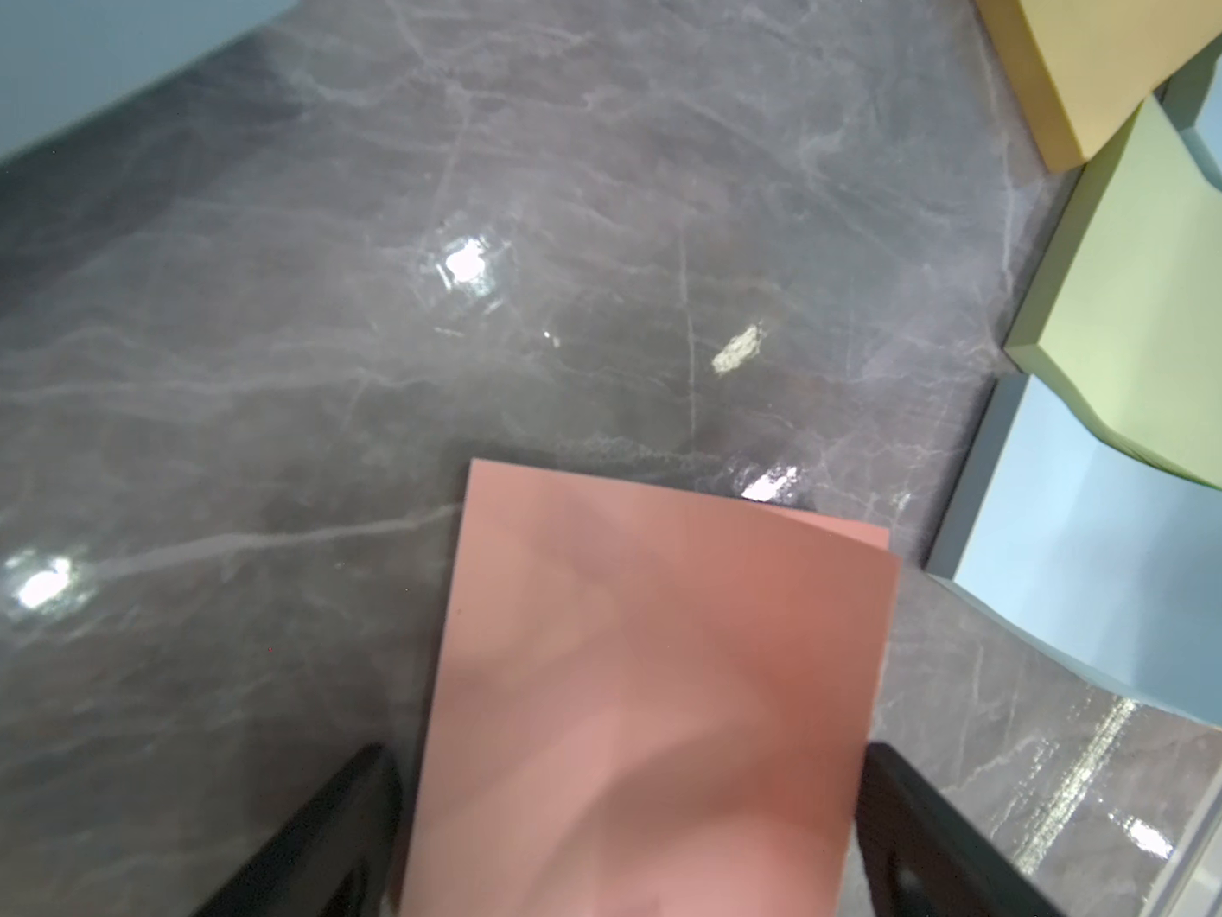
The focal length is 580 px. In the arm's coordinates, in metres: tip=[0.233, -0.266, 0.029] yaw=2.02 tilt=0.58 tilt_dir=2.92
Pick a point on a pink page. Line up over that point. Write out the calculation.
Pink page: at (656, 691)
Spot straight below the gripper: (612, 749)
Error right in the image ≈ 0.007 m
Error up in the image ≈ 0.009 m
Image right, in the arm's axes = (cos(yaw), sin(yaw)) = (cos(2.02), sin(2.02)) = (-0.434, 0.901)
Image up, in the arm's axes = (-sin(yaw), cos(yaw)) = (-0.901, -0.434)
Move = error right × image right + error up × image up = 0.007 × (-0.434, 0.901) + 0.009 × (-0.901, -0.434) = (-0.011, 0.002) m
New position = tip + move = (0.233, -0.266) + (-0.011, 0.002) = (0.222, -0.264) m
Distance to move = √((-0.011)² + 0.002²) = 0.011 m
Already lined up (within 0.02 m)? 0.011 < 0.02, so yes
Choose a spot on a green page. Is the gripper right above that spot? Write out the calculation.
Green page: at (1168, 321)
Spot straight below the gripper: (612, 749)
Error right in the image ≈ 0.159 m
Error up in the image ≈ 0.080 m
Image right, in the arm's axes = (cos(yaw), sin(yaw)) = (cos(2.02), sin(2.02)) = (-0.434, 0.901)
Image up, in the arm's axes = (-sin(yaw), cos(yaw)) = (-0.901, -0.434)
Move = error right × image right + error up × image up = 0.159 × (-0.434, 0.901) + 0.080 × (-0.901, -0.434) = (-0.141, 0.109) m
New position = tip + move = (0.233, -0.266) + (-0.141, 0.109) = (0.092, -0.157) m
Distance to move = √((-0.141)² + 0.109²) = 0.178 m
Lined up (within 0.02 m)? 0.178 ≥ 0.02, so no
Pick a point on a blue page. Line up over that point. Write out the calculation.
Blue page: at (1116, 562)
Spot straight below the gripper: (612, 749)
Error right in the image ≈ 0.137 m
Error up in the image ≈ 0.021 m
Image right, in the arm's axes = (cos(yaw), sin(yaw)) = (cos(2.02), sin(2.02)) = (-0.434, 0.901)
Image up, in the arm's axes = (-sin(yaw), cos(yaw)) = (-0.901, -0.434)
Move = error right × image right + error up × image up = 0.137 × (-0.434, 0.901) + 0.021 × (-0.901, -0.434) = (-0.078, 0.114) m
New position = tip + move = (0.233, -0.266) + (-0.078, 0.114) = (0.155, -0.152) m
Distance to move = √((-0.078)² + 0.114²) = 0.138 m
Already lined up (within 0.02 m)? 0.138 ≥ 0.02, so no
